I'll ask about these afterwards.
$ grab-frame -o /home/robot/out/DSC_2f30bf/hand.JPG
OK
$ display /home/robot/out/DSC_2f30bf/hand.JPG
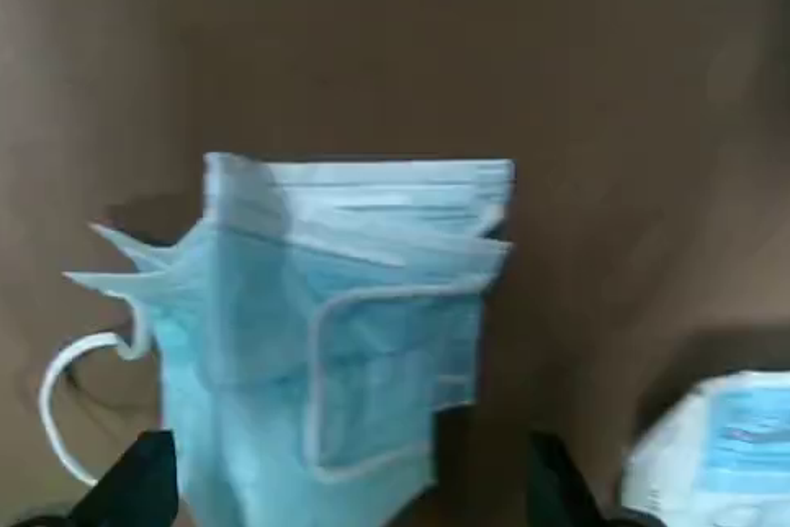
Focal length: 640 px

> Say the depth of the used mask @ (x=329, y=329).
About 0.177 m
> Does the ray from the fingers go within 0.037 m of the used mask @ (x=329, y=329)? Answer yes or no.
Yes
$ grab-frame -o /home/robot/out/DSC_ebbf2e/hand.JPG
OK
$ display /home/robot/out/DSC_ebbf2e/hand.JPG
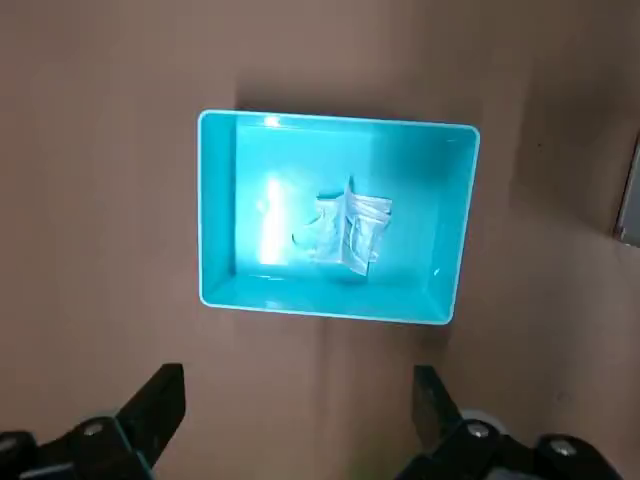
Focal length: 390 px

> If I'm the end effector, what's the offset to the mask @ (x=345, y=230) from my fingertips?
0.036 m to the right, 0.020 m up, 0.416 m forward
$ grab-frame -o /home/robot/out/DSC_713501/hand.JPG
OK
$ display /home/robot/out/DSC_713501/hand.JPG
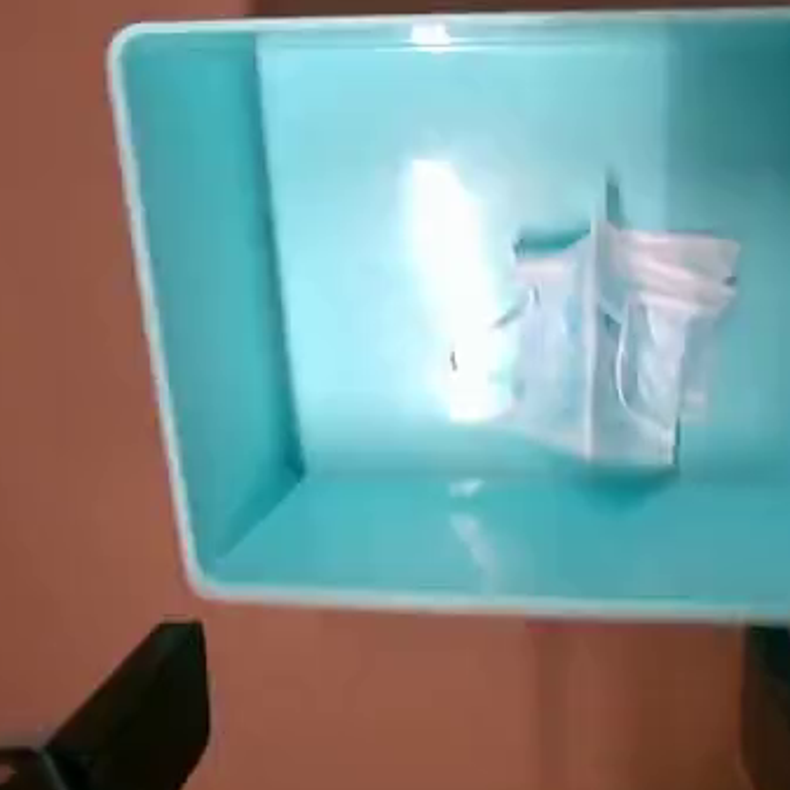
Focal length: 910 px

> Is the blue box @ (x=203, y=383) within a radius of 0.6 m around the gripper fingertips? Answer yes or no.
Yes
